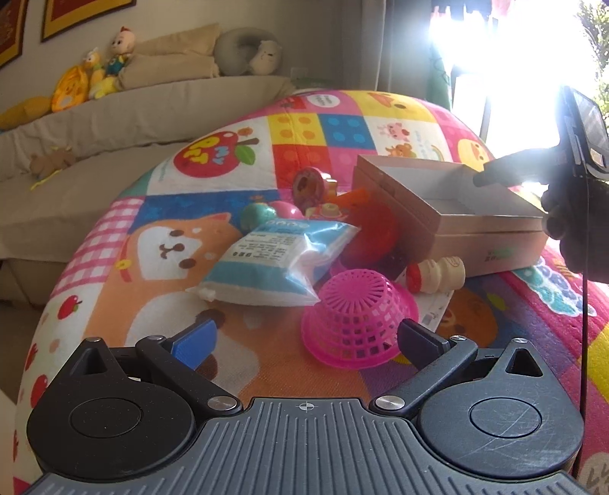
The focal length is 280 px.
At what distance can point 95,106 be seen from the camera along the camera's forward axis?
2.981 ft

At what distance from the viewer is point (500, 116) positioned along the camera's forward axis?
81.08 inches

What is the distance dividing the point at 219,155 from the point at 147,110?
0.895 meters

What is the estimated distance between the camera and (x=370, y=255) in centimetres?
24.1

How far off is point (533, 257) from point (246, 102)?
1128 millimetres

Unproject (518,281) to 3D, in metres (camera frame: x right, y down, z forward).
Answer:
(0.238, 0.034, 0.250)

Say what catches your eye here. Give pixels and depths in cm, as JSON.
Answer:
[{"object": "blue packet", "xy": [274, 263], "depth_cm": 18.8}, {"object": "upturned pink basket", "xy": [356, 320], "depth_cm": 16.5}, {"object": "play mat", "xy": [152, 305], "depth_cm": 20.3}]

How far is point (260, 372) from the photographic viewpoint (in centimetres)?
16.5

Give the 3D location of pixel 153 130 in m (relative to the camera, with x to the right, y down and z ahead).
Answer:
(-0.651, -0.516, 1.015)

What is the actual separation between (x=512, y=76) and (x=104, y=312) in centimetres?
304.7

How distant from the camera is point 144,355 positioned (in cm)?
7.9

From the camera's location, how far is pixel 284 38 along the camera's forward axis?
109.5cm

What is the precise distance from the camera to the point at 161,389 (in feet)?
0.199

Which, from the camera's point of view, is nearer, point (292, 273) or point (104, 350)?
point (104, 350)

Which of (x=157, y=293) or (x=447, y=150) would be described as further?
(x=447, y=150)

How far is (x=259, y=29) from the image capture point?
1.026 meters

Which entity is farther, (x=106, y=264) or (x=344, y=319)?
(x=106, y=264)

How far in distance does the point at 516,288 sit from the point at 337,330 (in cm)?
22.0
